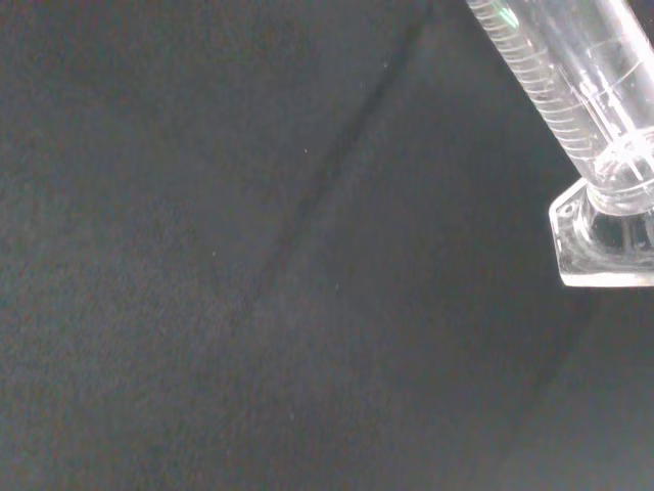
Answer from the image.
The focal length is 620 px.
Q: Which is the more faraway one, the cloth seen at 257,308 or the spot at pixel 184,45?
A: the cloth seen at 257,308
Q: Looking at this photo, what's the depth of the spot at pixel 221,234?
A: 29.8 cm
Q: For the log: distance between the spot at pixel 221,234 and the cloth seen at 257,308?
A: 4.4 cm
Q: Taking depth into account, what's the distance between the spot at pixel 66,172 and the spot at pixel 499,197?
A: 23.5 cm
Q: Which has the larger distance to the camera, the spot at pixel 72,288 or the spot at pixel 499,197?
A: the spot at pixel 499,197
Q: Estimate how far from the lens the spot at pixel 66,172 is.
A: 26.2 cm
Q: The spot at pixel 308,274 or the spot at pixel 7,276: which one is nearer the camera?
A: the spot at pixel 7,276
